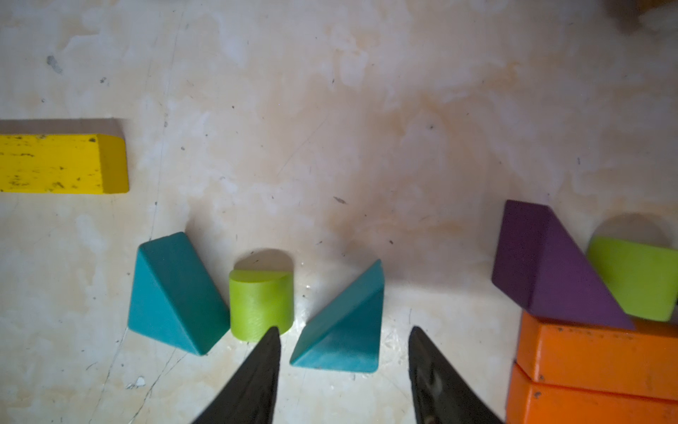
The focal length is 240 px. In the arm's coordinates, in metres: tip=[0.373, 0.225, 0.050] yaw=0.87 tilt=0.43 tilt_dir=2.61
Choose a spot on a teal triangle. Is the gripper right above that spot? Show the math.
Teal triangle: pixel (348, 340)
Where the gripper would land: (343, 330)
Gap right in the image ≈ 0.002 m
Gap up in the image ≈ -0.004 m
Image right, in the arm's axes = (cos(yaw), sin(yaw)) = (cos(0.87), sin(0.87)) = (0.645, 0.764)
Image up, in the arm's axes = (-sin(yaw), cos(yaw)) = (-0.764, 0.645)
Move = gap right * image right + gap up * image up = 0.002 * (0.645, 0.764) + (-0.004) * (-0.764, 0.645) = (0.004, -0.001) m
Goal = tip + move = (0.373, 0.225) + (0.004, -0.001) = (0.377, 0.224) m
Length of the move = sqrt(0.004^2 + (-0.001)^2) = 0.004 m
Lined up (within 0.02 m)? 0.004 < 0.02, so yes
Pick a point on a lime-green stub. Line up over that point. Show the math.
Lime-green stub: pixel (261, 304)
Where the gripper would land: (343, 330)
Gap right in the image ≈ -0.044 m
Gap up in the image ≈ 0.004 m
Image right, in the arm's axes = (cos(yaw), sin(yaw)) = (cos(0.87), sin(0.87)) = (0.645, 0.764)
Image up, in the arm's axes = (-sin(yaw), cos(yaw)) = (-0.764, 0.645)
Move = gap right * image right + gap up * image up = -0.044 * (0.645, 0.764) + 0.004 * (-0.764, 0.645) = (-0.031, -0.031) m
Goal = tip + move = (0.373, 0.225) + (-0.031, -0.031) = (0.342, 0.194) m
Length of the move = sqrt((-0.031)^2 + (-0.031)^2) = 0.044 m
Lined up already (within 0.02 m)? 0.044 >= 0.02, so no
